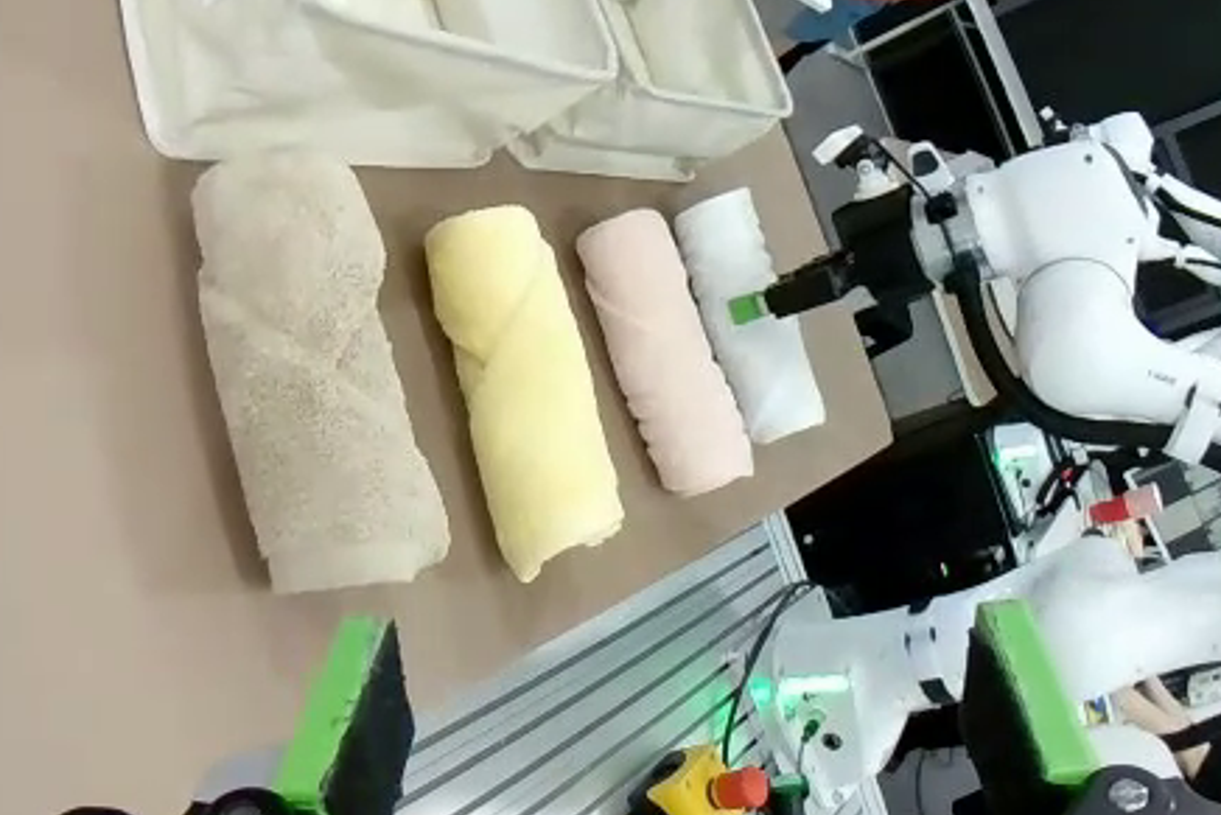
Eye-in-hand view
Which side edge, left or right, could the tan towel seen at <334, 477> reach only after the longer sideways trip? Right
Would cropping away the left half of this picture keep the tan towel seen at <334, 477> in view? No
